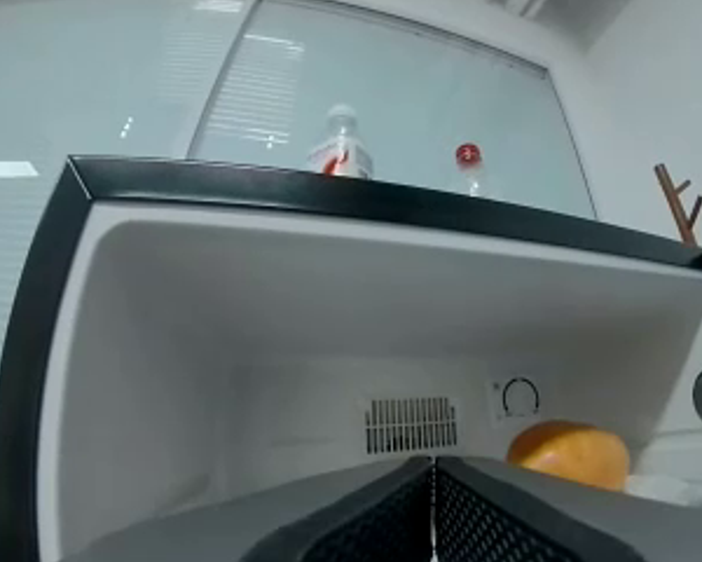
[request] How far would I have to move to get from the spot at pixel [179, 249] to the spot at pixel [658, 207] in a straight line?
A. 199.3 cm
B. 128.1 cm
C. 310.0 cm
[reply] B
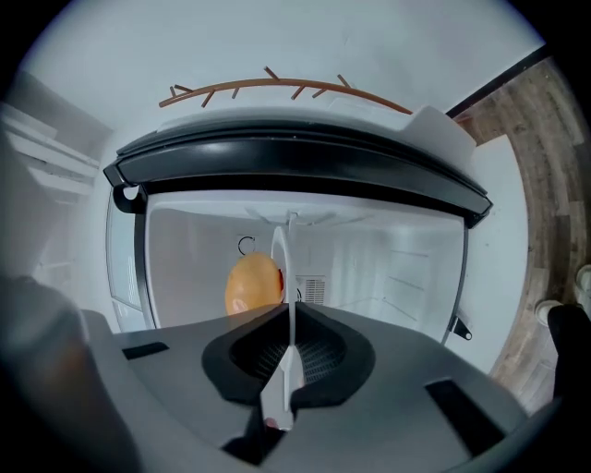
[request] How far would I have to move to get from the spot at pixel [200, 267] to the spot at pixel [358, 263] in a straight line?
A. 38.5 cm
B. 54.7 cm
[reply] A
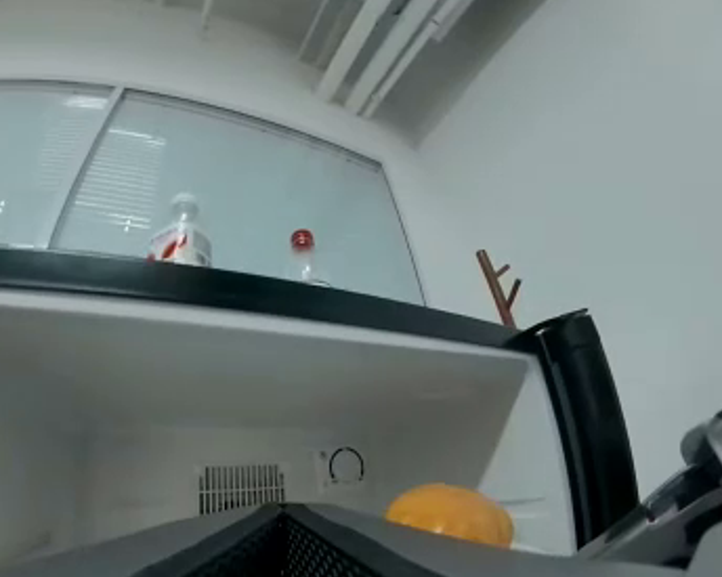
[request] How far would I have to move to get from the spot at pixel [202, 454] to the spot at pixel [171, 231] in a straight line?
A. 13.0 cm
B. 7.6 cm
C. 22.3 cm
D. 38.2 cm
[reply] C
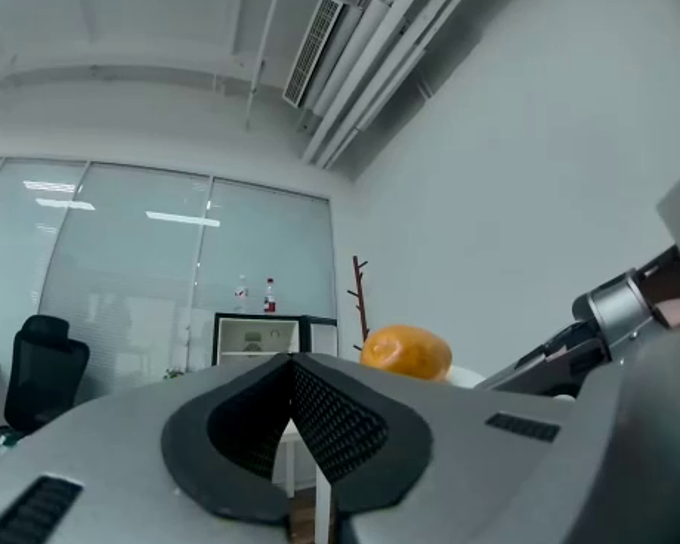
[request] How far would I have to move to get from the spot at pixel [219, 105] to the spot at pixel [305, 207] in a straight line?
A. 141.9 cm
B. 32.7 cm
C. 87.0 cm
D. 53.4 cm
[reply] A
